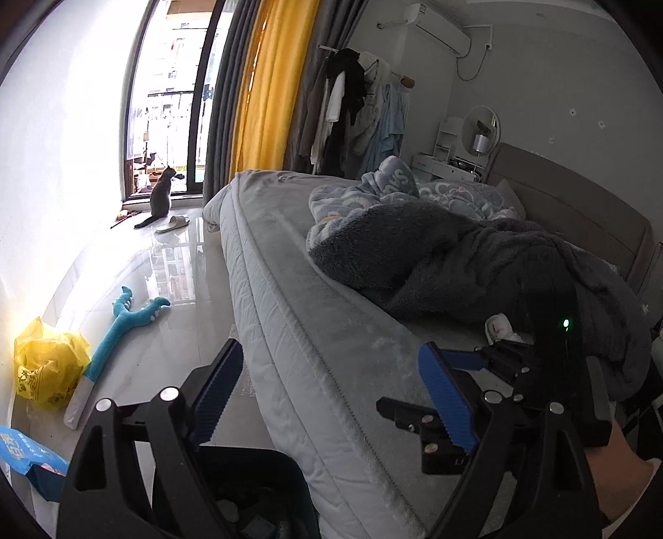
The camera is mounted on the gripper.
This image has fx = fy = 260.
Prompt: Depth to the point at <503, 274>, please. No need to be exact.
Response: about 35 centimeters

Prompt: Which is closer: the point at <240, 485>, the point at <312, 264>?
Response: the point at <240, 485>

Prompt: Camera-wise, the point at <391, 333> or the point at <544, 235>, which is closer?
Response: the point at <391, 333>

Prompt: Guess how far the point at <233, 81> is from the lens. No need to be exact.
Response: about 123 centimeters

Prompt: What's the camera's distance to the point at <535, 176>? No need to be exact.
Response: about 140 centimeters

